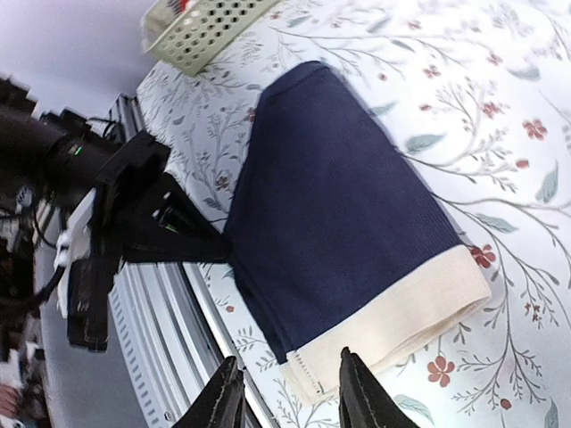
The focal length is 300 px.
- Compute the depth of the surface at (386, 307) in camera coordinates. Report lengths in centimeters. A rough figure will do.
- 17cm.
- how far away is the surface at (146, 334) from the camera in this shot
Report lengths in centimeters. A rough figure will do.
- 29cm.
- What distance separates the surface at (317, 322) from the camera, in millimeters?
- 197mm.
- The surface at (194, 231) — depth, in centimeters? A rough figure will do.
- 23cm.
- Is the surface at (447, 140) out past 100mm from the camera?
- Yes.
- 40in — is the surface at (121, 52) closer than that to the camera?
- Yes.
